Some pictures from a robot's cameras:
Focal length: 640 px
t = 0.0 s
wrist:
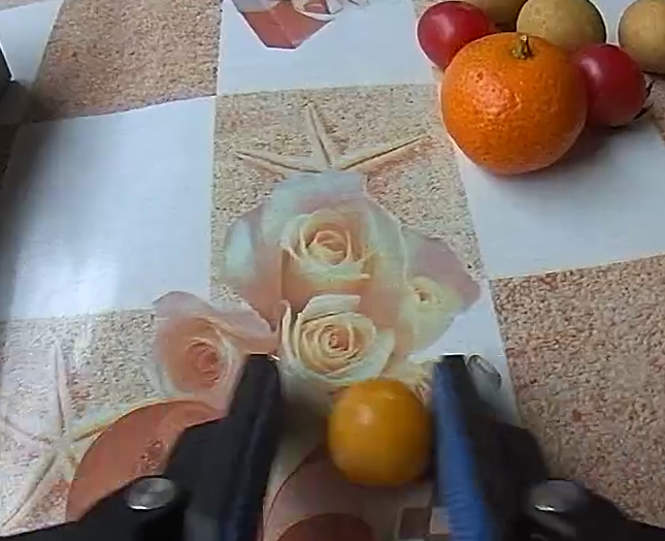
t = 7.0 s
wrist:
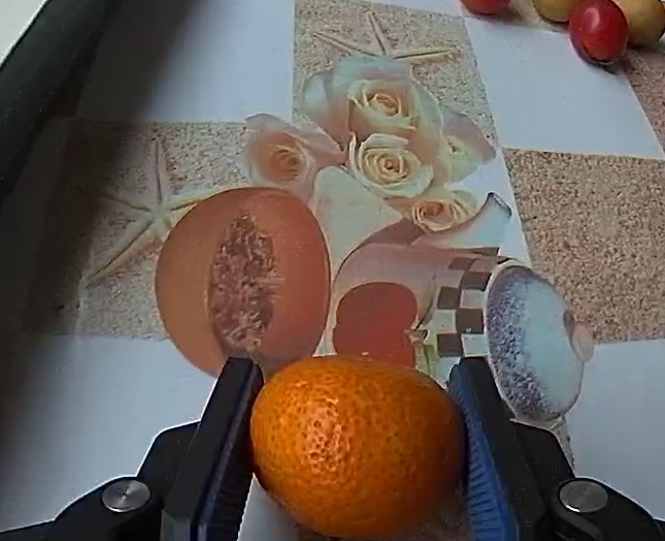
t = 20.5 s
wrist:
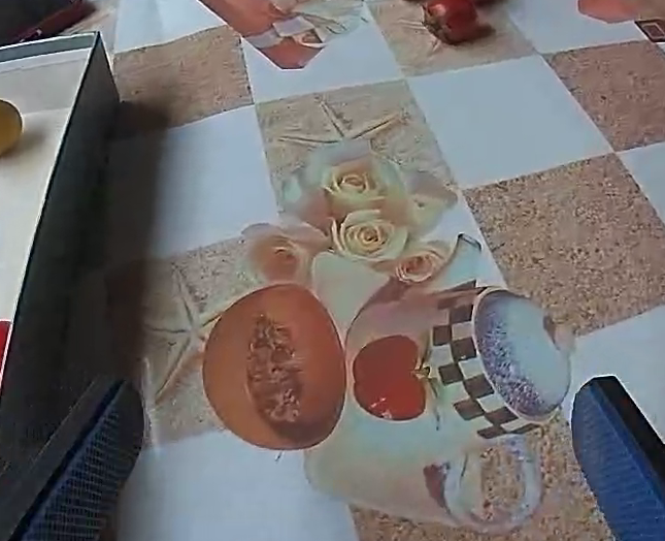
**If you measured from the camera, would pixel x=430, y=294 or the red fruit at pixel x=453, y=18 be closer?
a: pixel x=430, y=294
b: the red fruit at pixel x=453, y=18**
a

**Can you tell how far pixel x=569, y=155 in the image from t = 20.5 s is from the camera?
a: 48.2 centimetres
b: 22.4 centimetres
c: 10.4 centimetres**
b

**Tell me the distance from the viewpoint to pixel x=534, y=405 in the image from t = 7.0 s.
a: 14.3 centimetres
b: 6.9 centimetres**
a

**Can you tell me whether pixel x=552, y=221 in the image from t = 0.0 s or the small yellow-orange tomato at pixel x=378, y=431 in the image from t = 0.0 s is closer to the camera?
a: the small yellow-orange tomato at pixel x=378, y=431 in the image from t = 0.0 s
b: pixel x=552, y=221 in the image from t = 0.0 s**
a

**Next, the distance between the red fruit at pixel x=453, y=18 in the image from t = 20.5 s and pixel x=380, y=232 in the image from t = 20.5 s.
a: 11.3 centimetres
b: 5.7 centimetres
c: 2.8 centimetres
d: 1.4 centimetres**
a

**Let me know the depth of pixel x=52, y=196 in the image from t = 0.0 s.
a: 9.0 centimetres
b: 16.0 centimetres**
b

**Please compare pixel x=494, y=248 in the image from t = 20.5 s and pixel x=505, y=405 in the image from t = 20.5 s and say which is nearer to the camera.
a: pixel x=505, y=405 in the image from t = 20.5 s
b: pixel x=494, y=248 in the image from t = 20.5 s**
a

